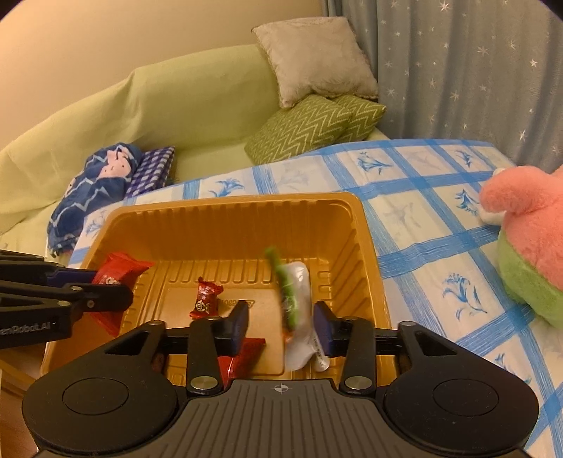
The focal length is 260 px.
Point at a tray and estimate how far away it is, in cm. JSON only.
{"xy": [214, 239], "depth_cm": 26.8}
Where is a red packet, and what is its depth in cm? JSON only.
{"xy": [120, 267], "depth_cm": 17.1}
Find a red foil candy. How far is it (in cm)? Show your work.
Pixel: (206, 305)
Endpoints: (196, 297), (218, 302)
Apparent size = √((218 - 196)² + (302 - 297)²) = 23 px
Actual size ≈ 2.0 cm
Distance from the camera = focal length × actual size / apparent size = 260 × 2.0 / 23 = 22.6 cm
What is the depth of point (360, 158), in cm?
39.2
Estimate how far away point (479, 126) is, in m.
0.498
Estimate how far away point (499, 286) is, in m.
0.218
